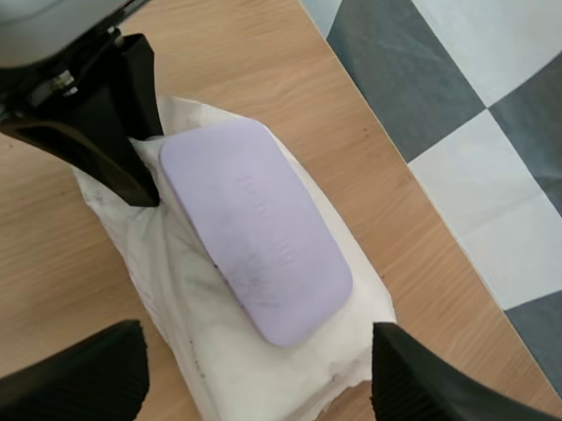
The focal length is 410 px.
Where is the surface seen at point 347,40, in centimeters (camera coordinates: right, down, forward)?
(6.2, -15.6, 38.1)

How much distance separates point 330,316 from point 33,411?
156 mm

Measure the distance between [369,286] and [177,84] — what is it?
0.204m

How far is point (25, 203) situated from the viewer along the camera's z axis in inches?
9.70

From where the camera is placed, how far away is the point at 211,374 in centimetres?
18.4

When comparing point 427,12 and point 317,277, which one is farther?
point 427,12

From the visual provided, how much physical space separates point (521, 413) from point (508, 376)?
31.7cm

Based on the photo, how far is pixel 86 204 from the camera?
0.846ft

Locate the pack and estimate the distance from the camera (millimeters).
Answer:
(283, 393), 190 millimeters

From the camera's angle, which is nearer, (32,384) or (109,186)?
(32,384)

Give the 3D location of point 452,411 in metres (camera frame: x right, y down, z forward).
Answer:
(0.029, 0.034, 0.065)

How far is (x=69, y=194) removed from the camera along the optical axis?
0.257 m

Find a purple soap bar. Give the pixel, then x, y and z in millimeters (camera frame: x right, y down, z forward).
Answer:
(256,234), at (-12, 12, 203)

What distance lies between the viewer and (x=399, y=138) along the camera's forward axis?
370 millimetres

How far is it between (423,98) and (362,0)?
0.333 feet

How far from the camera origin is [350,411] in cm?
26.4

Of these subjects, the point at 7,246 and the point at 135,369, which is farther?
the point at 7,246

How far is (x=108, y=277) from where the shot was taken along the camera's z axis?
248 mm

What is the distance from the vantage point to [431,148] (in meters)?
0.355
